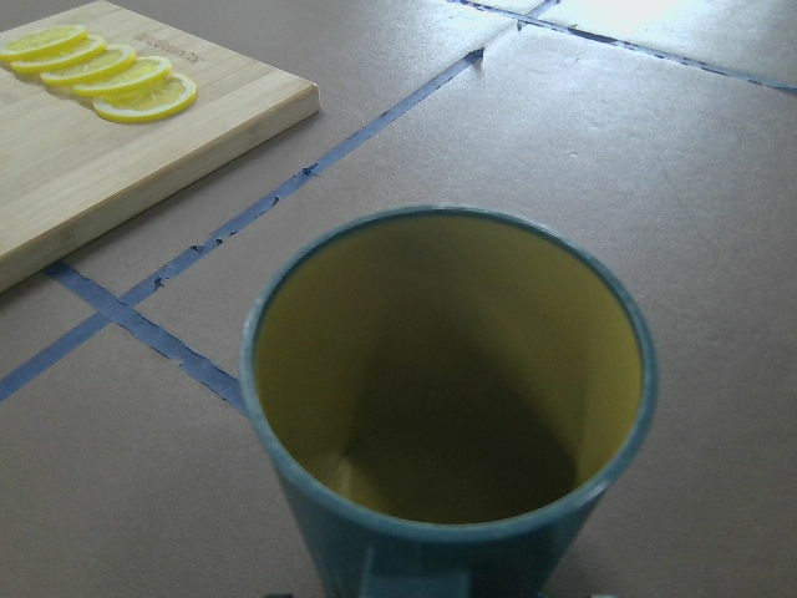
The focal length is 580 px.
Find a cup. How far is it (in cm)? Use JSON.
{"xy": [450, 366], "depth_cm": 17.8}
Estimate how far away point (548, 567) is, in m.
0.123
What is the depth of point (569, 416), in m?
0.156
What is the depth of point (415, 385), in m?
0.184
